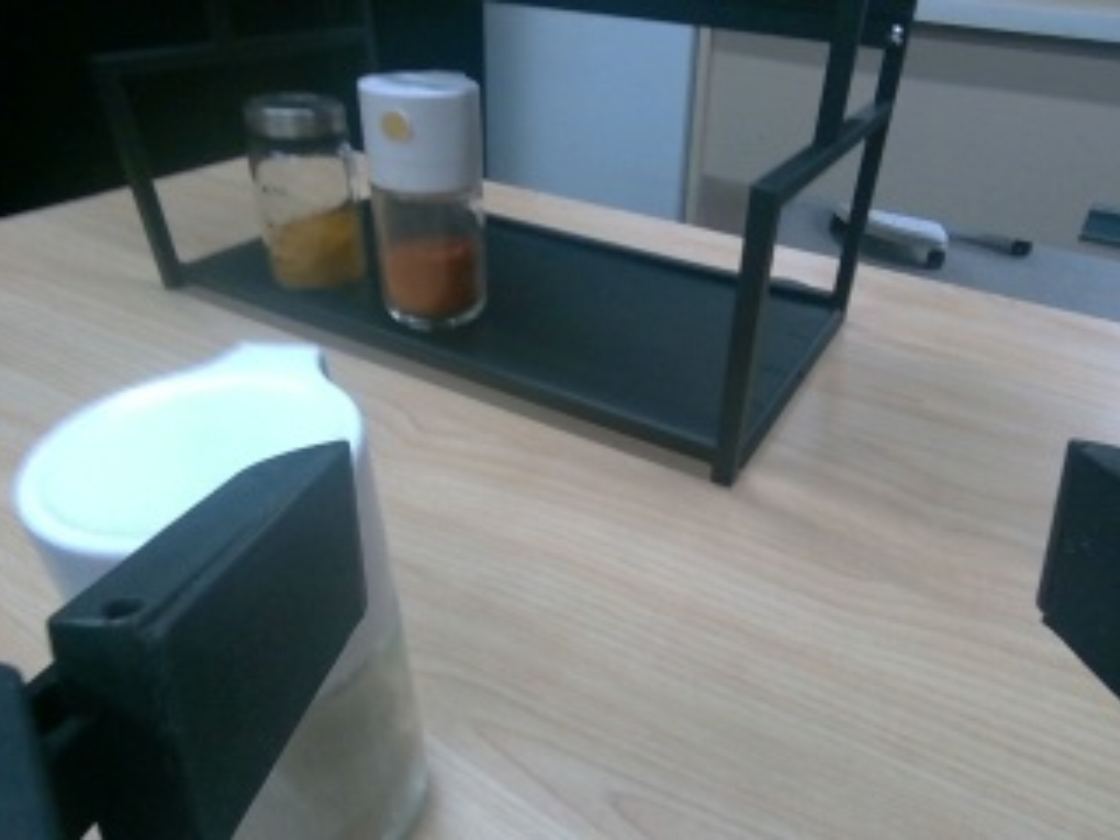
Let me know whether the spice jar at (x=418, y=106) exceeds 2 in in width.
Yes.
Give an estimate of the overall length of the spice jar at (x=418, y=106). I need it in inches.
Approximately 5.8 in.
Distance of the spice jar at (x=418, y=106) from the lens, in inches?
Approximately 15.9 in.
